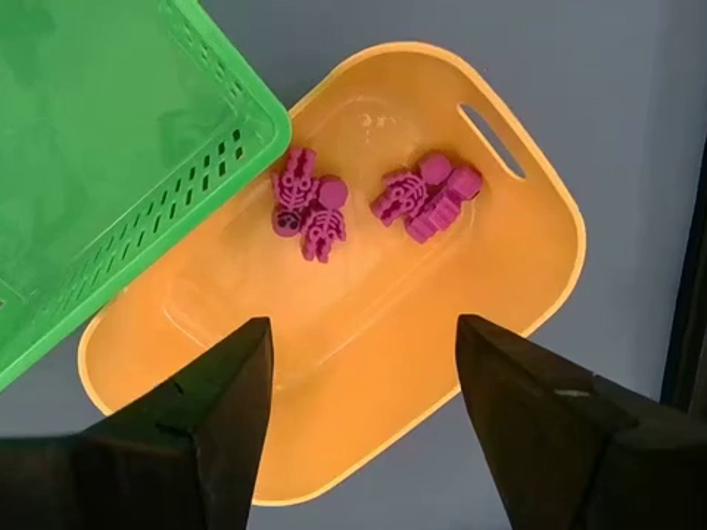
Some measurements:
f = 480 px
To line the gripper up with the orange tray @ x=364, y=309, it needs to move 10 mm right.
The lateral and vertical move bringing the gripper in line with the green tray @ x=65, y=122 is 104 mm left and 42 mm up.
Ignoring sideways offset, the orange tray @ x=364, y=309 is ahead of the fingertips along the gripper's axis by 98 mm.
Depth-wise, along the approach, the green tray @ x=65, y=122 lies in front of the fingers by 88 mm.
